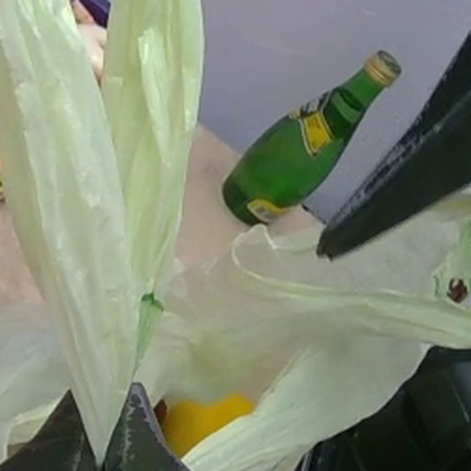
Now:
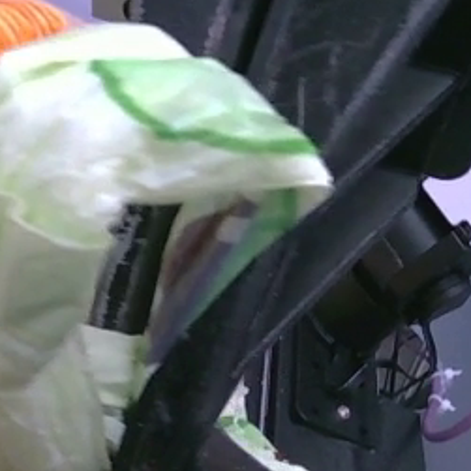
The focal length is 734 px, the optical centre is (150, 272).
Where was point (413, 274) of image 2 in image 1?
[464, 433]
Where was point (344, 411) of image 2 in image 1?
out of view
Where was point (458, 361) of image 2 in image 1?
out of view
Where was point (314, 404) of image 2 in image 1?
out of view
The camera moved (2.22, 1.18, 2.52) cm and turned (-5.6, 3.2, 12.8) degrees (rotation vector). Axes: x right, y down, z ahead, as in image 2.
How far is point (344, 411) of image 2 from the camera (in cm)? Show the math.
In image 1: out of view, so can't triangulate
Estimated depth ≈ 51.4 cm
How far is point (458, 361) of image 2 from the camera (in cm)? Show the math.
In image 1: out of view, so can't triangulate
Estimated depth ≈ 61.7 cm
